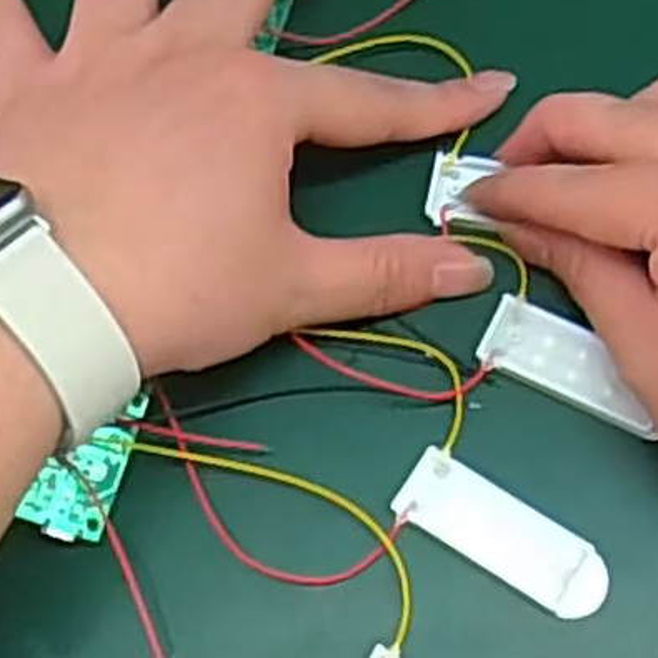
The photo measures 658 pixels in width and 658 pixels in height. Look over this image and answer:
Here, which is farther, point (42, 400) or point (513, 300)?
point (513, 300)

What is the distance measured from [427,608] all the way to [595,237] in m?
0.103

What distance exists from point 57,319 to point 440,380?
11.0cm

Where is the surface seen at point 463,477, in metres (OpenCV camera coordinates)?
(0.036, 0.039, 0.302)

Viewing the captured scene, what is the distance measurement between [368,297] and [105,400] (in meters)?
0.083

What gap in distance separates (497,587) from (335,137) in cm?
12.5

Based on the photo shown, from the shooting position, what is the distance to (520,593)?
291 millimetres

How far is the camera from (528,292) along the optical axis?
1.048 ft

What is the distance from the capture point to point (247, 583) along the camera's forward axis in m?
0.299

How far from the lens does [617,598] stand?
29.0 cm

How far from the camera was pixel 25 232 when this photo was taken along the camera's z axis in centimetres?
24.6

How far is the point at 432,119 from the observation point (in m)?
0.328

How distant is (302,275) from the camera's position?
297 mm

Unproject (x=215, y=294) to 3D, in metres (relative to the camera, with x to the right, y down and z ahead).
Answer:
(-0.026, -0.008, 0.274)

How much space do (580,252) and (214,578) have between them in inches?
5.02

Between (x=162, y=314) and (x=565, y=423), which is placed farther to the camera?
(x=565, y=423)

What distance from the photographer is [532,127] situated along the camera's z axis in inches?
12.37

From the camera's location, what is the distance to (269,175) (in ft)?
0.940

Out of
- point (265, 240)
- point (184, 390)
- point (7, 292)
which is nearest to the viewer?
point (7, 292)

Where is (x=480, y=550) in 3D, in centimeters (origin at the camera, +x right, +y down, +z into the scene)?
(3.9, 5.7, 29.5)

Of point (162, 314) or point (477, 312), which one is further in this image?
point (477, 312)

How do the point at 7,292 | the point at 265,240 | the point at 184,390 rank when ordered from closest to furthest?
the point at 7,292, the point at 265,240, the point at 184,390

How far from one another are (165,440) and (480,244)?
0.103 m
